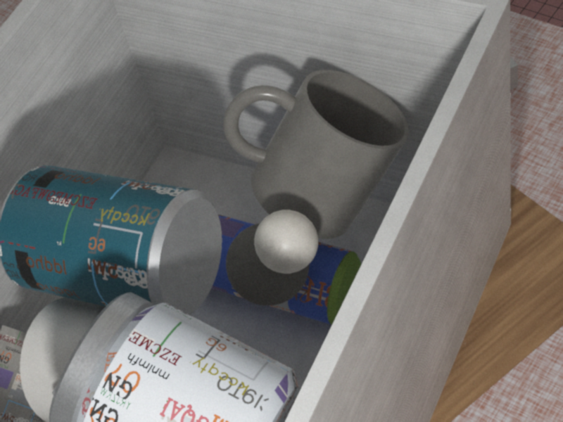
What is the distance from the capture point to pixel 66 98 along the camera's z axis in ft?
2.621

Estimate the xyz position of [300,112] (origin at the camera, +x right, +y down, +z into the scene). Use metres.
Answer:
(0.012, -0.062, 0.726)

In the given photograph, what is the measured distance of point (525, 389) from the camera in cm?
76.0

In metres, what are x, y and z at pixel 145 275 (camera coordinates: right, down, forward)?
(-0.072, 0.034, 0.605)

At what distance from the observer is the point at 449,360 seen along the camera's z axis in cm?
76.5

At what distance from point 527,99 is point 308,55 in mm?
228

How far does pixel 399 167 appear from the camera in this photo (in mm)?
831

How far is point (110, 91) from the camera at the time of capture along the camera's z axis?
84.9cm

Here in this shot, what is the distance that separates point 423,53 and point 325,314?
0.189m

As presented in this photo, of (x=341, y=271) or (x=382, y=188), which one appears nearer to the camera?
(x=341, y=271)

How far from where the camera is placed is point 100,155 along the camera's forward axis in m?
0.858

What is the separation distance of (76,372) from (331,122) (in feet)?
1.044

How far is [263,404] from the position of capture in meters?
0.525

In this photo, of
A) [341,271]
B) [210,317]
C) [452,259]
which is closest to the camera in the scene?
[452,259]

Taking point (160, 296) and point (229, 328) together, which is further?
point (229, 328)

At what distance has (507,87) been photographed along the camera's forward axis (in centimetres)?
72.6

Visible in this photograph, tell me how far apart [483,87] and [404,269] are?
0.131 m
